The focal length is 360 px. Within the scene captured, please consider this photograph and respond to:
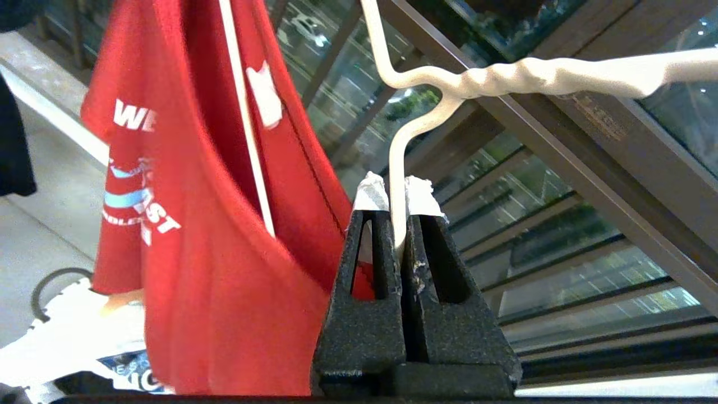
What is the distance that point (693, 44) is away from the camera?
450mm

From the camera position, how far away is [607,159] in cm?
56.1

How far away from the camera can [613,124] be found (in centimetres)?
53.3

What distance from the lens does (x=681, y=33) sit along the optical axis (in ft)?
1.47

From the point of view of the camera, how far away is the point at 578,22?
19.39 inches

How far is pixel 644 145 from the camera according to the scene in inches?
20.92

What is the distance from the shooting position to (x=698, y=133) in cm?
49.7

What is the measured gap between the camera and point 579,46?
50.2 cm

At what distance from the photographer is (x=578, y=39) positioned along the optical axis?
499 millimetres
